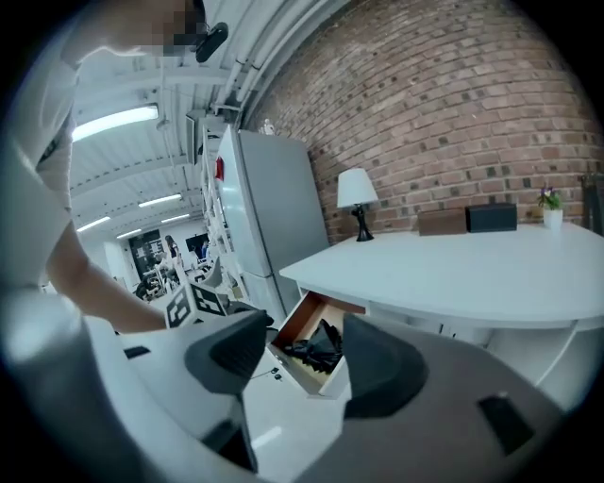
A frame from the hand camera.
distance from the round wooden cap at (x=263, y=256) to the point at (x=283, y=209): Not found
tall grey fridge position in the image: (x=269, y=208)
